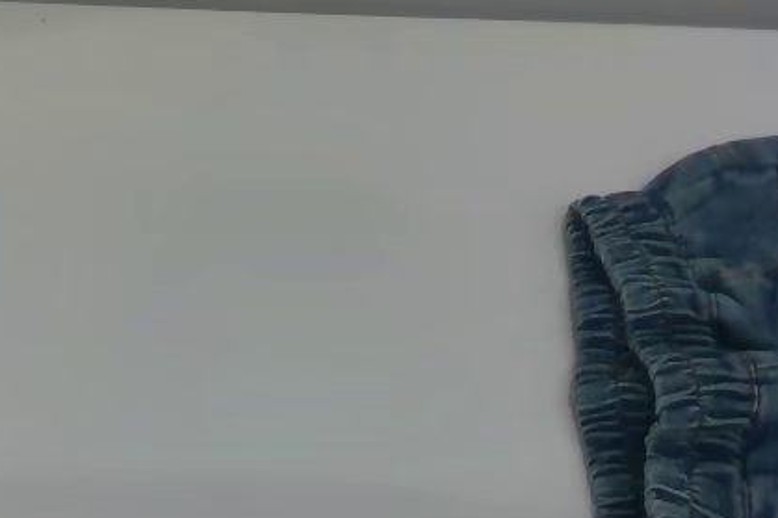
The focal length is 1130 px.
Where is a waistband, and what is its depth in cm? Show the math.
Location: (660, 416)
Edge pixels: (578, 414), (756, 407)
Size in the image = √((756 − 578)² + (414 − 407)²) = 178 px
True size ≈ 7.7 cm
Distance = focal length × true size / size in the image = 1130 × 7.7 / 178 = 48.9 cm
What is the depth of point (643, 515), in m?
0.494
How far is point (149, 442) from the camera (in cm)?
52.1
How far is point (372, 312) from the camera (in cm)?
57.2
